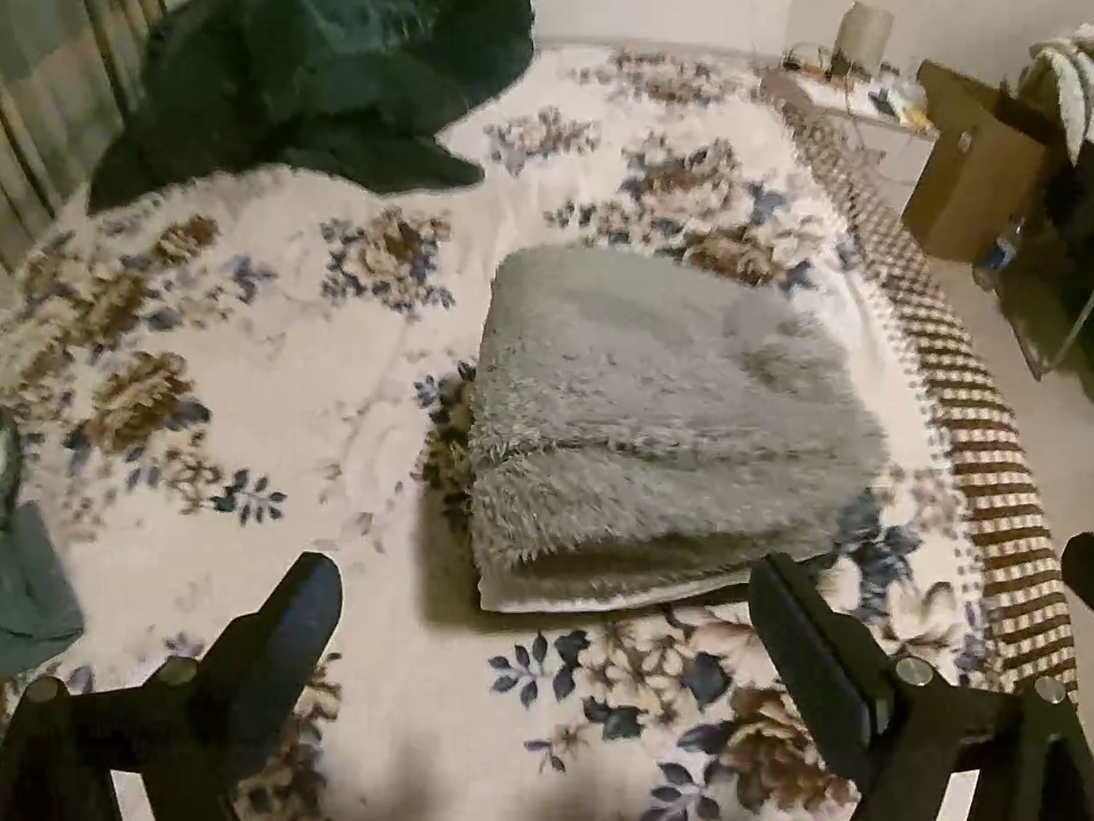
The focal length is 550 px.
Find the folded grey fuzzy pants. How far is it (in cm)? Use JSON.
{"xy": [653, 412], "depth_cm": 31.5}
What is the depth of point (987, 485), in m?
0.469
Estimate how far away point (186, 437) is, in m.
0.515
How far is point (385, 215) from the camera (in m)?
0.731
